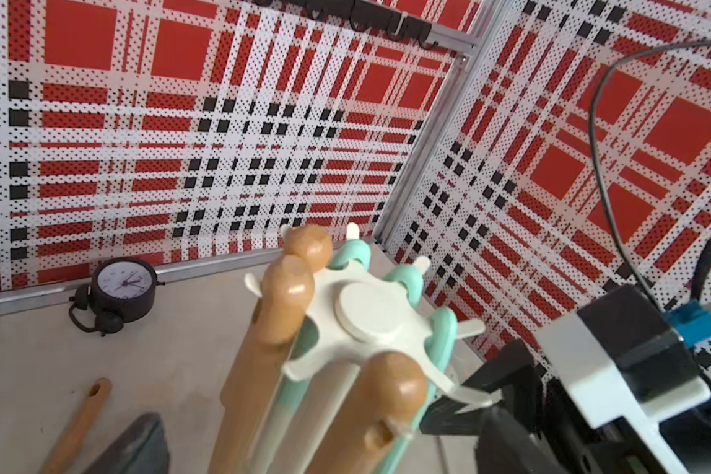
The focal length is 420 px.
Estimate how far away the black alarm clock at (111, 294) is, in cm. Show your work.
Real size ≈ 8.5 cm
Edge pixels: (92, 276), (137, 319)
Size in pixels = √((137 − 92)² + (319 − 276)²) = 62 px
Depth = focal length × real size / size in pixels = 420 × 8.5 / 62 = 57.6 cm
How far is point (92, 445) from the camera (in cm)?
45.8
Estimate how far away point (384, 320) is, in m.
0.159
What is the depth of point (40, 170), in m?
0.530
